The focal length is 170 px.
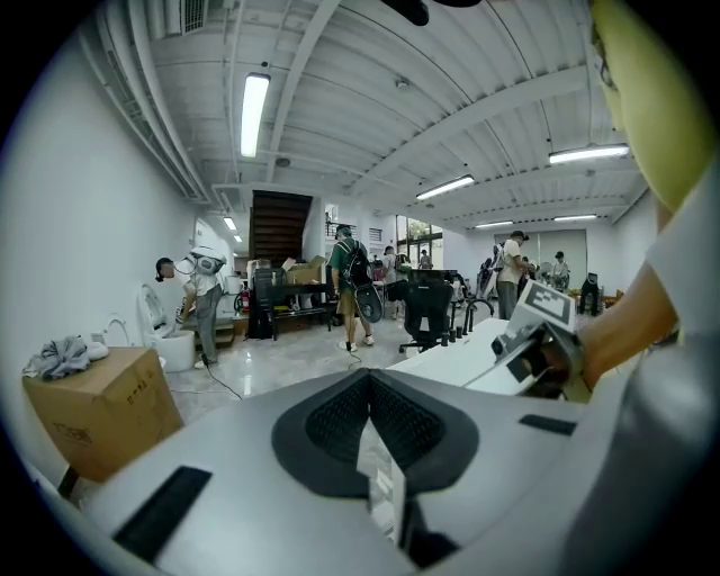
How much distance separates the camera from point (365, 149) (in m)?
2.077

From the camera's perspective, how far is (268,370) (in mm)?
1579

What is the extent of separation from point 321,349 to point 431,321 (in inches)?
58.28

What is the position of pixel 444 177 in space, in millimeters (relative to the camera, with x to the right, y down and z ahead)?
(1550, -2066, 2698)

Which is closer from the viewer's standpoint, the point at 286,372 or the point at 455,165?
the point at 286,372

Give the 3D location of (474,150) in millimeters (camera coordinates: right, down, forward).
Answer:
(1629, -1997, 1813)

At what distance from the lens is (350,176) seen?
9.316 ft

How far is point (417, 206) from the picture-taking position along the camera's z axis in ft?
13.381

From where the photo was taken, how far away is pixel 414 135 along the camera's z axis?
5.724 ft

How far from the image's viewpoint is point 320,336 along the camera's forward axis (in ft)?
8.718

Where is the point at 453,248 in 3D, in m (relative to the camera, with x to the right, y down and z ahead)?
(2.753, -1.161, 4.707)

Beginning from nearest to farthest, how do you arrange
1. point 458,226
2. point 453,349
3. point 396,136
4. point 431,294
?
point 453,349 → point 431,294 → point 396,136 → point 458,226

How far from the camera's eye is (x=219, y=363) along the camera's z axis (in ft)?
5.076

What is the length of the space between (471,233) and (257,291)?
18.955 ft

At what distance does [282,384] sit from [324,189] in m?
3.278

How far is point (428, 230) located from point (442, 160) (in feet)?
8.073

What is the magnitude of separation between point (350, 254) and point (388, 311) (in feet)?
7.400

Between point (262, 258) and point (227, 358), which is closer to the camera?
point (227, 358)

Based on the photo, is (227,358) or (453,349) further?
(227,358)

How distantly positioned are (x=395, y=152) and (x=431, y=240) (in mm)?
2971

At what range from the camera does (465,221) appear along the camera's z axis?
439.9cm

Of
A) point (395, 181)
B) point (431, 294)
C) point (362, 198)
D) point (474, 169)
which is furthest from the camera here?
point (362, 198)

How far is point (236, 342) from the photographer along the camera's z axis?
2.170m
